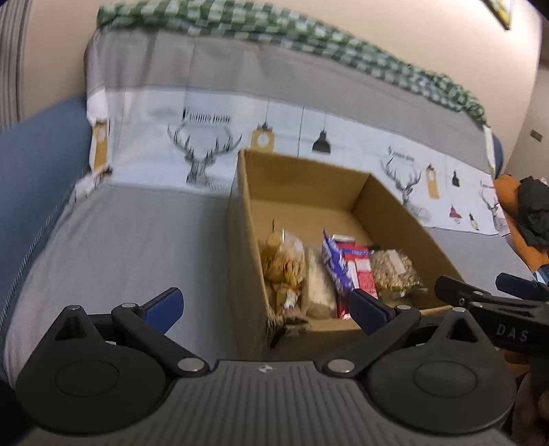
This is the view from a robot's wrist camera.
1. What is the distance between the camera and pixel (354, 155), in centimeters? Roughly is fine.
70 cm
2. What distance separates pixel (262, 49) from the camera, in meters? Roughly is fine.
0.55 m
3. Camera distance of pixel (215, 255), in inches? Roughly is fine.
16 in
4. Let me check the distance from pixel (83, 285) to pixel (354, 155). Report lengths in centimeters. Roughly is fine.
72 cm
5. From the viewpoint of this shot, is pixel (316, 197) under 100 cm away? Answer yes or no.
Yes
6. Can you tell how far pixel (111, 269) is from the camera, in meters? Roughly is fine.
0.31 m
